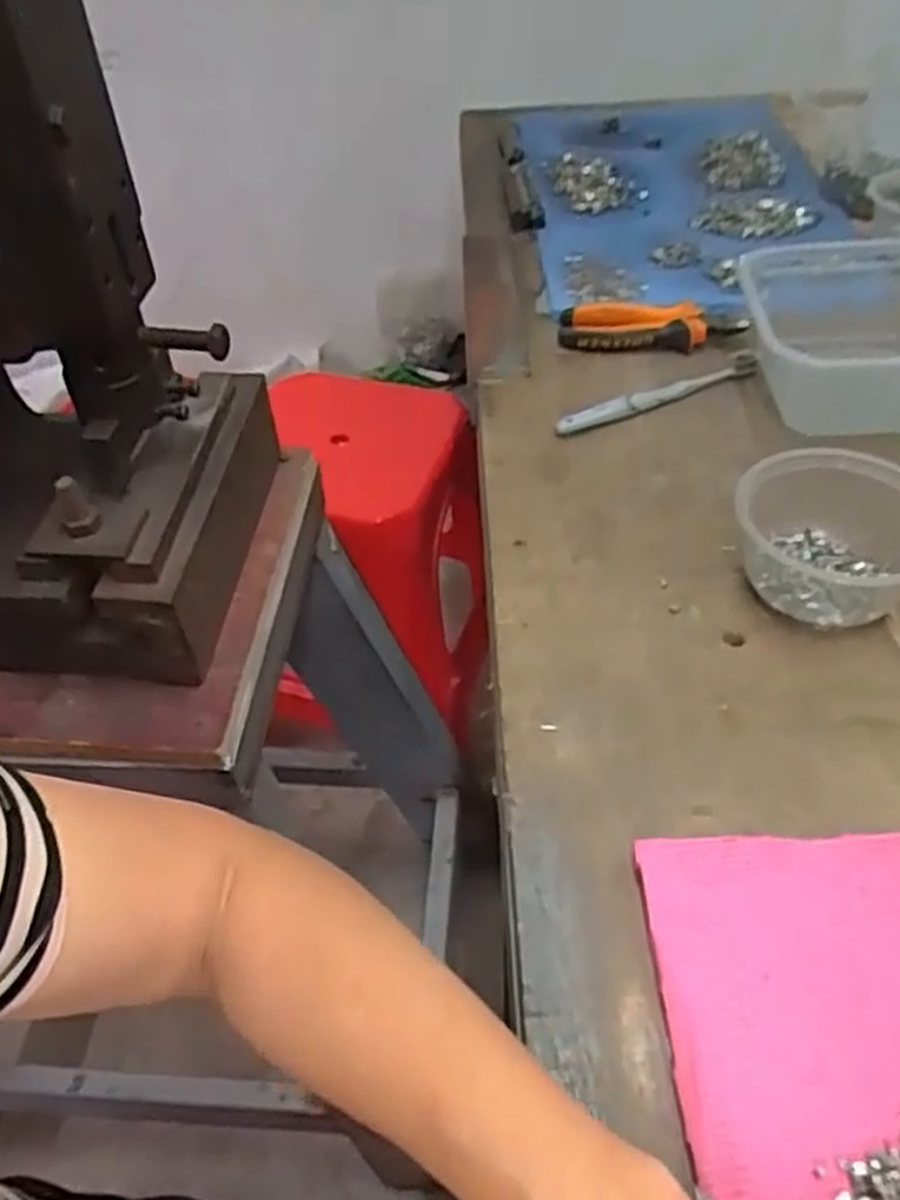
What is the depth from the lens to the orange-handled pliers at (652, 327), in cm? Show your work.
Edges: (558, 325), (748, 327)
True size across the view ≈ 15.9 cm
Apparent size = √((748 − 558)² + (327 − 325)²) = 190 px
Focal length ≈ 890 px
Depth = focal length × true size ÷ apparent size = 890 × 15.9 ÷ 190 = 74.5 cm
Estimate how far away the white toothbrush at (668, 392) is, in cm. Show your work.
Edges: (554, 432), (757, 359)
True size across the view ≈ 16.6 cm
Apparent size = √((757 − 554)² + (432 − 359)²) = 216 px
Depth = focal length × true size ÷ apparent size = 890 × 16.6 ÷ 216 = 68.4 cm
